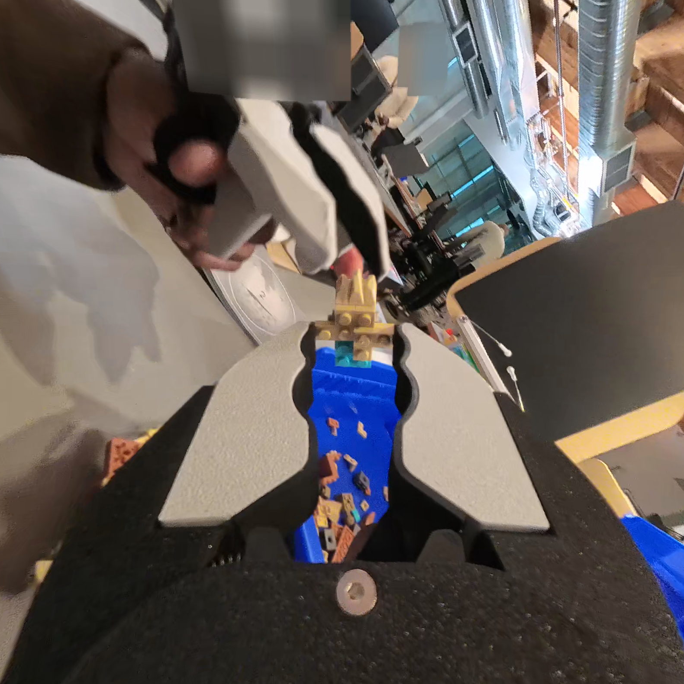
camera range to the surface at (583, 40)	2.8 m
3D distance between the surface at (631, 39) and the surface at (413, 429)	4.1 m
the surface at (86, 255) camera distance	0.3 m
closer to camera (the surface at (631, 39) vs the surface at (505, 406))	the surface at (505, 406)
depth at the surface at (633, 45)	2.7 m
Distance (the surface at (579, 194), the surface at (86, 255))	5.8 m
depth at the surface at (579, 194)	4.5 m
